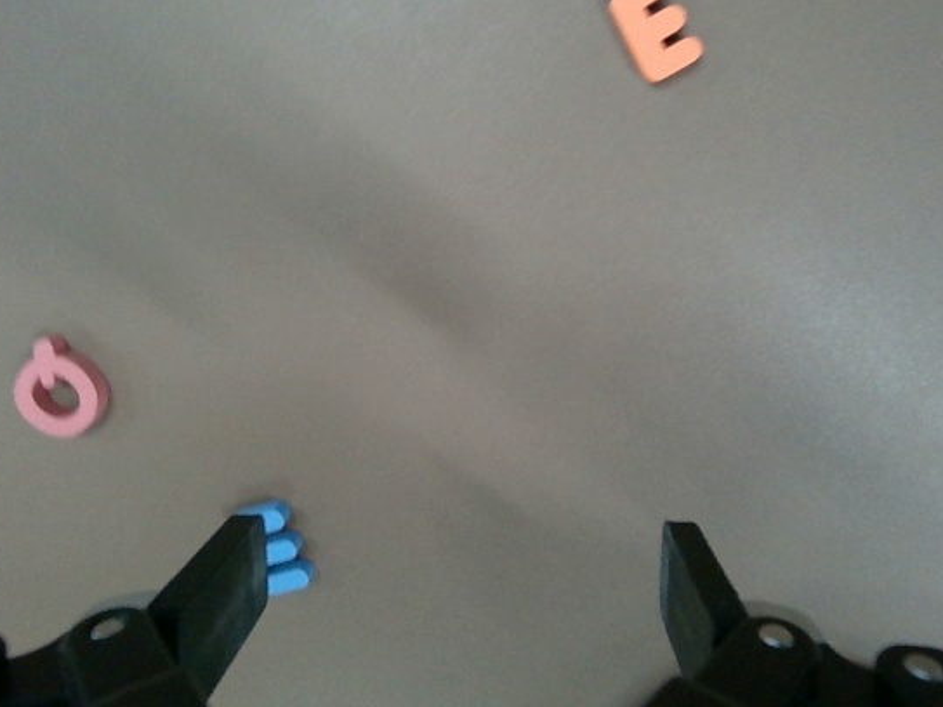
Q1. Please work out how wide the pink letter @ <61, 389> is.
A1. 3.5cm

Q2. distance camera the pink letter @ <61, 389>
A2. 26.3cm

